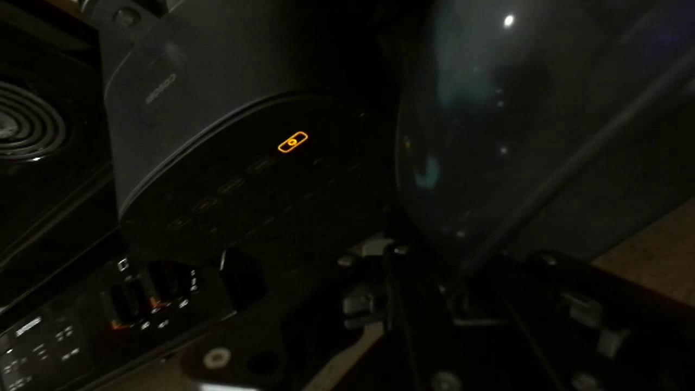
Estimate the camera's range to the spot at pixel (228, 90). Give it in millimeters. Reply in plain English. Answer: The camera is 265 mm from the spot at pixel (228, 90).
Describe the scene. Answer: A dim, tilted view shows a dark appliance with a lit symbol on its sloped panel, next to a stove with a coil burner and control knobs. A large, shiny, dark rounded object is on the right. Dark mechanical parts with screws, likely the gripper's, fill the bottom.
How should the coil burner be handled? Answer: Avoid touching it; it may be hot.
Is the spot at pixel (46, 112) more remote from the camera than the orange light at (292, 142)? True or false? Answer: True.
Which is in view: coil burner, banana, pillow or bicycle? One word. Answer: Burner
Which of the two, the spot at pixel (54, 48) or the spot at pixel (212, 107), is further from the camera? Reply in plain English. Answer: The spot at pixel (54, 48) is further away.
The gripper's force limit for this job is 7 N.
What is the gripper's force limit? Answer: 7 N
